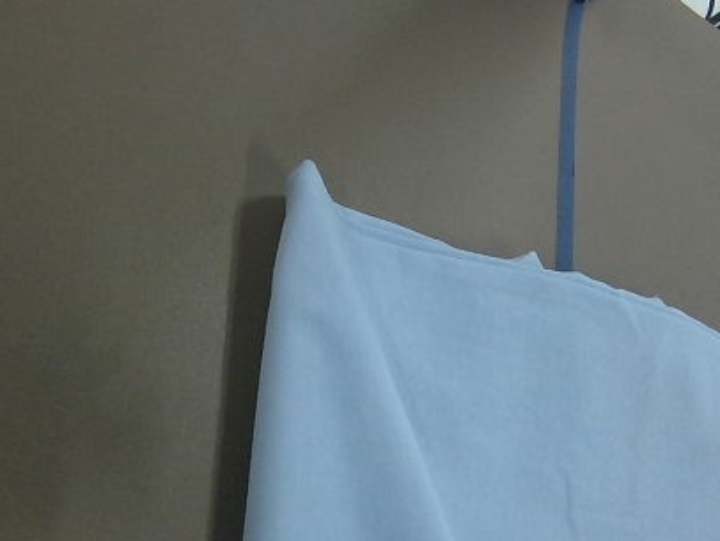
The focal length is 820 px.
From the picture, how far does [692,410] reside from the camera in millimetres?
367

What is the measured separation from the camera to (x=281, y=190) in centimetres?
28.0

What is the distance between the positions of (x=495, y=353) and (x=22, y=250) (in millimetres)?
173

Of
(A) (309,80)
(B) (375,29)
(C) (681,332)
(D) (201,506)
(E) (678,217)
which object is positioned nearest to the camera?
(D) (201,506)

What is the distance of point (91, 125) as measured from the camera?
246 mm

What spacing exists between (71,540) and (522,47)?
0.940 feet

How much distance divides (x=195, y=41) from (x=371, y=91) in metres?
0.073

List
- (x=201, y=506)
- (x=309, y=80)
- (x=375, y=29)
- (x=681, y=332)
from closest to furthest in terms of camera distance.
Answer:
(x=201, y=506)
(x=309, y=80)
(x=375, y=29)
(x=681, y=332)

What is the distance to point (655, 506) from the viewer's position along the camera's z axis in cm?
33.5

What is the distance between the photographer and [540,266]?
341 millimetres

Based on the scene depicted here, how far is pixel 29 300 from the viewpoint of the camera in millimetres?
219

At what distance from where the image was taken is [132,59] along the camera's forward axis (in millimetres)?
261

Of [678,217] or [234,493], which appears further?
[678,217]

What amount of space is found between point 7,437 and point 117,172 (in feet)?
0.275

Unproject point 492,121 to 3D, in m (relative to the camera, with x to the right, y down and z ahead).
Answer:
(0.056, -0.064, 0.354)

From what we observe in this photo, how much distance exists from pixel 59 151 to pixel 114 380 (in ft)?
0.227

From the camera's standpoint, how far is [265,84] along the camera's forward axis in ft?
0.950

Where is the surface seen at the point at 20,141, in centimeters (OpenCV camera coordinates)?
(-9.7, -3.7, 23.2)

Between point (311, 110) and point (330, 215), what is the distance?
41 mm

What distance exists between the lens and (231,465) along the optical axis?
238 mm

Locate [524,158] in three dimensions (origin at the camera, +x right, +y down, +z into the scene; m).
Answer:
(0.070, -0.048, 0.359)

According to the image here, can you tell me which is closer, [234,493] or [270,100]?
[234,493]

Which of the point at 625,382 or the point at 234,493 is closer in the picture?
the point at 234,493
